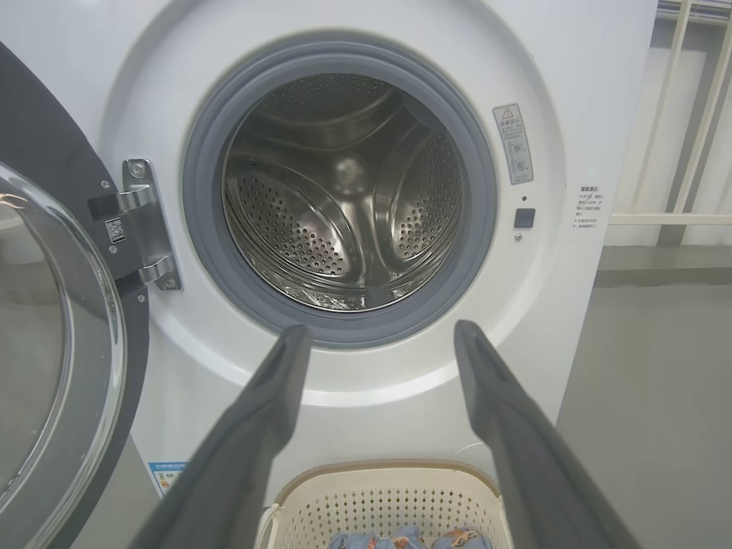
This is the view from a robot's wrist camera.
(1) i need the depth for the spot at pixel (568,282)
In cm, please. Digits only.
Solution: 43.0
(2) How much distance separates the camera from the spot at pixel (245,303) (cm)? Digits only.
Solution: 44.6
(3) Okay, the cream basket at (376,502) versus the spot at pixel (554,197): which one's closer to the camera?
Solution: spot at pixel (554,197)
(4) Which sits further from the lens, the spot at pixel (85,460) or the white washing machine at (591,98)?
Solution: white washing machine at (591,98)
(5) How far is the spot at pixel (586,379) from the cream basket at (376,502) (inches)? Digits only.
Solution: 24.3
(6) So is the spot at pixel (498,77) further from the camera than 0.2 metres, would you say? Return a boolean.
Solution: true
